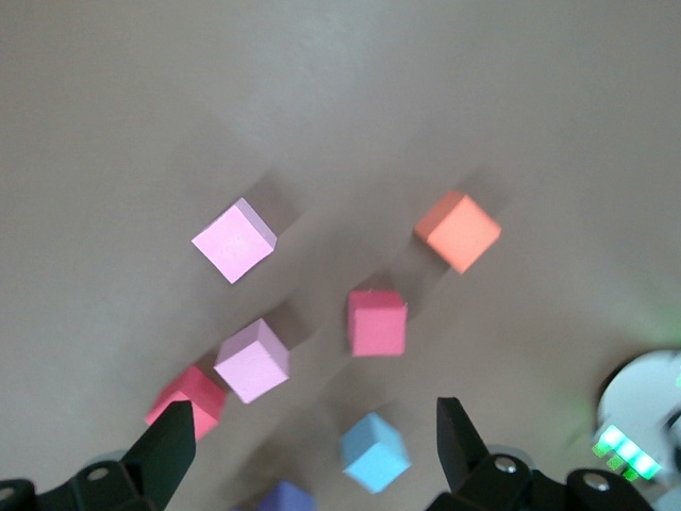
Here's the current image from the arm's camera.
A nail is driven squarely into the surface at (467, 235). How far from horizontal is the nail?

89°

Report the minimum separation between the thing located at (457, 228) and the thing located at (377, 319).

6.7 cm

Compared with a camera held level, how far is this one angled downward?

73°

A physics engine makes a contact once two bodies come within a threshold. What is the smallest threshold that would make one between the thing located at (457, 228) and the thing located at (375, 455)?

22.9 cm

